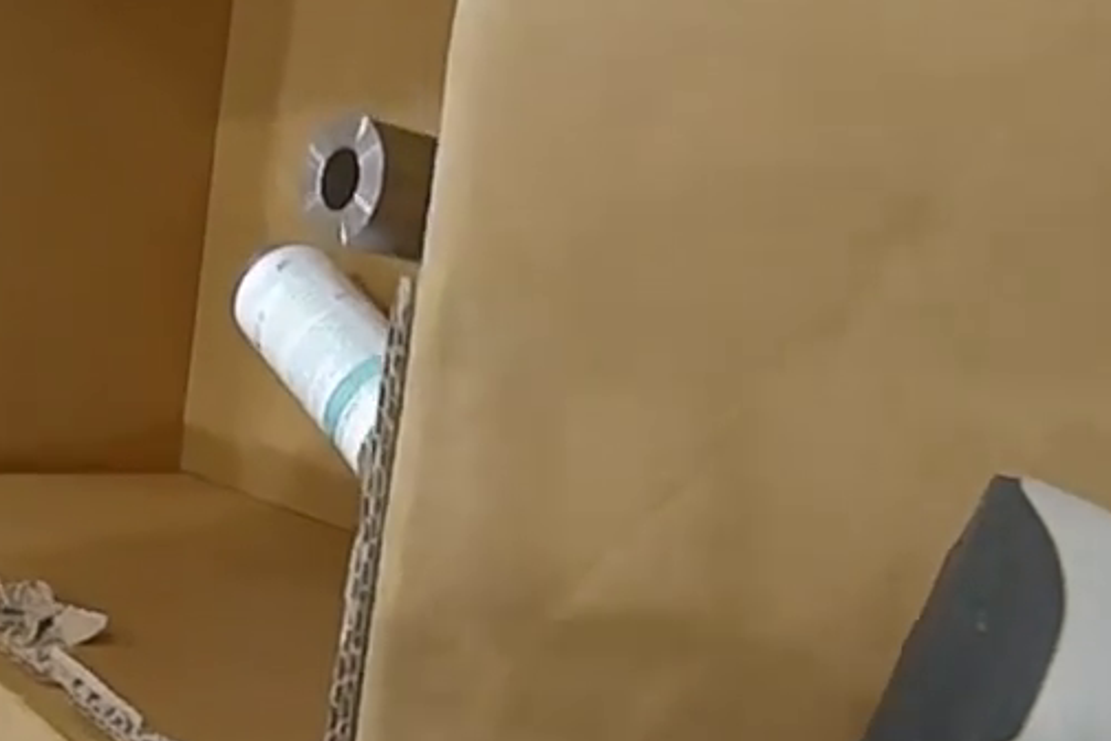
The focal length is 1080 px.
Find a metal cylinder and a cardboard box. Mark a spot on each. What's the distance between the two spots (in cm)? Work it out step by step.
Metal cylinder: pixel (364, 179), depth ≈ 30.7 cm
Cardboard box: pixel (942, 43), depth ≈ 12.9 cm
Offset across the image ≈ 9.1 cm
Depth offset = 30.7 − 12.9 = 17.8 cm
Total distance = √(offset across the image² + depth offset²) = √(9.1² + 17.8²) = 20.0 cm
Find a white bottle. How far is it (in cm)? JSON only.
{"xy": [325, 342], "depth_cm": 33.5}
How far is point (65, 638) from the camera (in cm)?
24.7
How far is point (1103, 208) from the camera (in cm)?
13.0
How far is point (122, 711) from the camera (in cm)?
21.4
